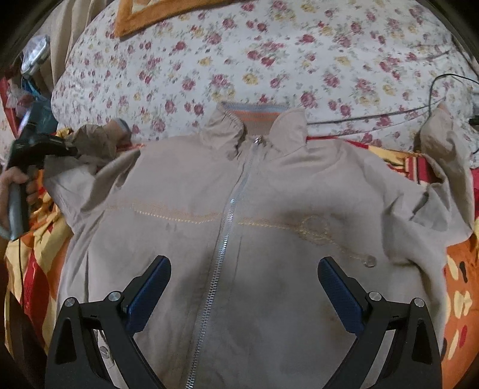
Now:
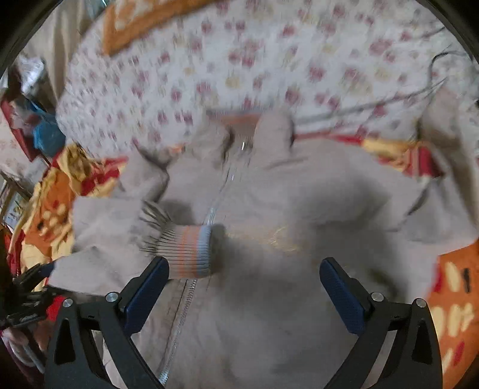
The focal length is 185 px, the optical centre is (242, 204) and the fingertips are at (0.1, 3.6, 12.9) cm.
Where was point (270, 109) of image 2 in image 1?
[287, 108]
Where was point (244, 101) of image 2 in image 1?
[260, 98]
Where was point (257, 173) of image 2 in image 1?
[275, 166]
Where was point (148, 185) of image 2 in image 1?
[157, 174]
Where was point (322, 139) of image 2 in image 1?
[336, 141]
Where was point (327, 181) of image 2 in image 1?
[342, 179]
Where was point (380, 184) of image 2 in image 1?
[388, 184]
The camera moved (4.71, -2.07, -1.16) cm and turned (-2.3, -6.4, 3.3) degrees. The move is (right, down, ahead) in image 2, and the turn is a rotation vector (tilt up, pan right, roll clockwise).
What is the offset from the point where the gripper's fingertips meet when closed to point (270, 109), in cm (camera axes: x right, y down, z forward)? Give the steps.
Same point in image 1: (287, 108)
Lens distortion: significant, but it mostly cancels in the depth
With the camera's turn undone = (287, 108) rotated by (2.3, 6.4, -3.3) degrees = (305, 92)
Shift in x = 305 - 270 = 35 px
Pixels from centre = 305 - 242 = 63 px
Depth = (focal length * move right - pixels from centre * move ahead) / shift = (185 * 4.71 - 63 * (-1.16)) / 35 = (871.35 - (-73.08)) / 35 = 944.43 / 35 = 27.0 cm
Right of the camera: about 4.6 cm
Down from the camera: about -15.5 cm
Offset = (right, down, depth) - fingertips = (4.6, -15.5, 27.0) - (0.1, 3.6, 12.9) = (4.5, -19.1, 14.1) cm
Between the fingers? no
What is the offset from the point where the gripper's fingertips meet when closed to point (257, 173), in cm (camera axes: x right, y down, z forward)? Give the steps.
Same point in image 1: (275, 166)
Lens distortion: small
With the camera's turn undone = (275, 166) rotated by (2.3, 6.4, -3.3) degrees = (295, 155)
Shift in x = 295 - 257 = 38 px
Pixels from centre = 295 - 242 = 53 px
Depth = (focal length * move right - pixels from centre * move ahead) / shift = (185 * 4.71 - 53 * (-1.16)) / 38 = (871.35 - (-61.48)) / 38 = 932.83 / 38 = 24.5 cm
Right of the camera: about 1.9 cm
Down from the camera: about -4.3 cm
Offset = (right, down, depth) - fingertips = (1.9, -4.3, 24.5) - (0.1, 3.6, 12.9) = (1.8, -7.9, 11.6) cm
Between the fingers? no
